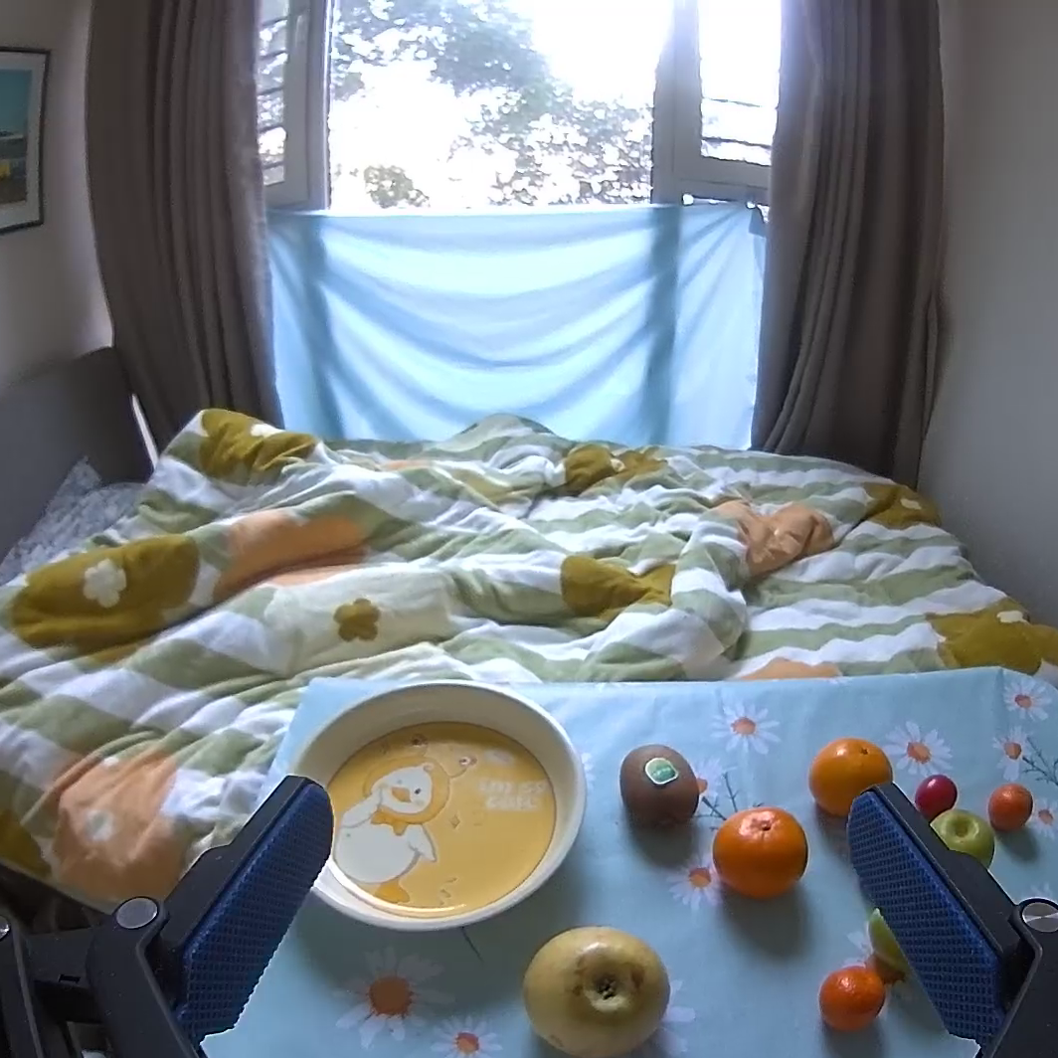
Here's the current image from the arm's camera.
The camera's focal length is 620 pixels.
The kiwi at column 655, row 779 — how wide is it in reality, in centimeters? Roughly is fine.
5 cm

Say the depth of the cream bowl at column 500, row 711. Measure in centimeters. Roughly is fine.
43 cm

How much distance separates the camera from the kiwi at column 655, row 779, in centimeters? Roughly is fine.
37 cm

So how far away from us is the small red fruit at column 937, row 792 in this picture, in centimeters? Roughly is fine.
37 cm

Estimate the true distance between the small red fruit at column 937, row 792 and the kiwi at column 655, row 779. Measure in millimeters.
204 mm

